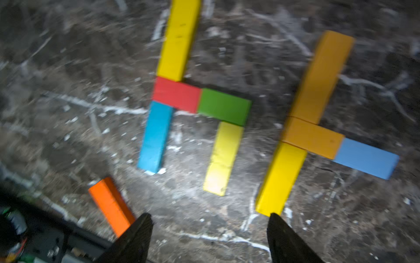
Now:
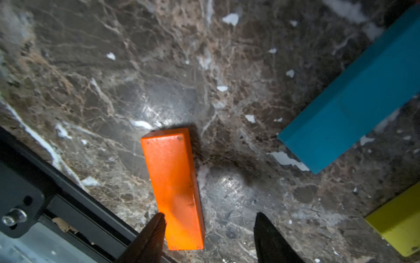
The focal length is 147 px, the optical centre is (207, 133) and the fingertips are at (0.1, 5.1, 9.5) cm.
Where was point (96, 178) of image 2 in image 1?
[84, 216]
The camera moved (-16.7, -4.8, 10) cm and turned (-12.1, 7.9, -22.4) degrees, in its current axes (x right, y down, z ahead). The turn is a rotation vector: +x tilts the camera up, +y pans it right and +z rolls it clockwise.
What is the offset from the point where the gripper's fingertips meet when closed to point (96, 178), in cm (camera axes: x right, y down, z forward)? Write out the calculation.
Same point in image 1: (84, 216)
Lens distortion: small
Without the rotation = (84, 216) rotated by (12.1, -7.9, 22.4) degrees = (35, 129)
Disparity in x = 35 - 96 = -61 px
Pixels from centre = 35 - 207 = -172 px
Depth = (focal length * move right - pixels from centre * move ahead) / disparity = (147 * (-16.7) - (-172) * 10) / (-61) = (-2454.9 - (-1720)) / (-61) = -734.9 / (-61) = 12.0 cm
Right of the camera ~ -9.1 cm
Down from the camera ~ 3.4 cm
From the fingertips = (right, down, depth) - fingertips = (-9.1, 3.4, 12.0) - (0.1, 5.1, 9.5) = (-9.2, -1.7, 2.5) cm
Would the fingertips close on that exact spot? no
